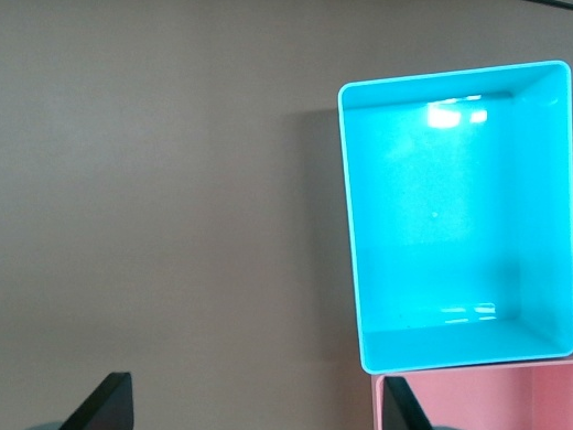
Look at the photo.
Prompt: Depth to the pink bin located at (507, 416), please. Use a full sentence.
Response: Along the camera's viewing axis, the pink bin located at (507, 416) is 22.4 inches out.

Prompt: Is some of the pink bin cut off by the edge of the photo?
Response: Yes, it is

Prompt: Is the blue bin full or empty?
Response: Empty

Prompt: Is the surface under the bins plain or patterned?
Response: Plain

